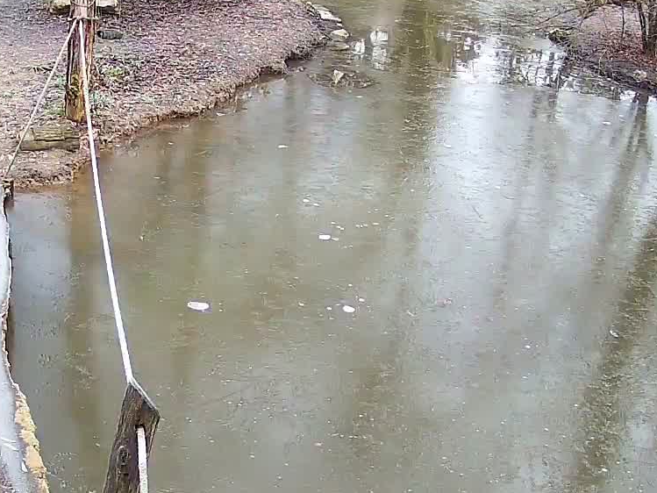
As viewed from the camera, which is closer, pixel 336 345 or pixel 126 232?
pixel 336 345

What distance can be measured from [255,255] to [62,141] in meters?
2.29

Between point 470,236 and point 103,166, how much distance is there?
283 cm

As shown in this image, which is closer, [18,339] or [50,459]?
[50,459]

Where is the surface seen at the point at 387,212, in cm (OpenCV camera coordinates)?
(40, -24, 795)

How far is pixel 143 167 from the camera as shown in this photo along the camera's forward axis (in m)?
8.40

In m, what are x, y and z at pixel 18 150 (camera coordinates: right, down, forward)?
(-2.31, -0.73, 7.92)

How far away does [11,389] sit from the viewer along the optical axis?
191 inches

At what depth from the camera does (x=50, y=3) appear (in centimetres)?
1272

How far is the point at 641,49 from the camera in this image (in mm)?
12845

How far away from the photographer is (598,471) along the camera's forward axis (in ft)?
17.5

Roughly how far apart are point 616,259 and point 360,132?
9.18 feet

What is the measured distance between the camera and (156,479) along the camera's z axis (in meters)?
4.81

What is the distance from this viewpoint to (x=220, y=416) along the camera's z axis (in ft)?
17.5

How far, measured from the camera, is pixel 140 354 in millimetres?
5765

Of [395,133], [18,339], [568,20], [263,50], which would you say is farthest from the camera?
[568,20]

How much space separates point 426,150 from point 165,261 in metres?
3.22

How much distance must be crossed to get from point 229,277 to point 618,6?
28.9ft

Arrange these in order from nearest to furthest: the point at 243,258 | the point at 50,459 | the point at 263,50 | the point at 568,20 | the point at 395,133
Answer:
the point at 50,459 < the point at 243,258 < the point at 395,133 < the point at 263,50 < the point at 568,20

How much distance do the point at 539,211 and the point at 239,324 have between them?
296cm

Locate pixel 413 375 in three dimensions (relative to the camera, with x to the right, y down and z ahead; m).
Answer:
(0.44, 0.68, 5.92)

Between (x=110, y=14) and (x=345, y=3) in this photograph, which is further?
(x=345, y=3)

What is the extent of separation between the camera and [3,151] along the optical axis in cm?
808
